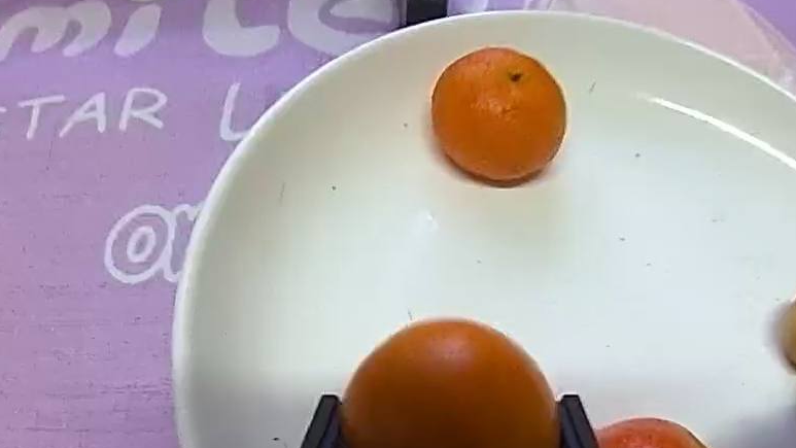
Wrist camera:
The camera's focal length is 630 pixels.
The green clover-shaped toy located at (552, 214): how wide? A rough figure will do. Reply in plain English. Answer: This photo doesn't show any green clover-shaped toy.
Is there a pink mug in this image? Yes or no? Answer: no
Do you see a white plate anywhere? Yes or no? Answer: yes
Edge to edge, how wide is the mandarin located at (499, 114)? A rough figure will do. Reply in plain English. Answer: Roughly 4cm.
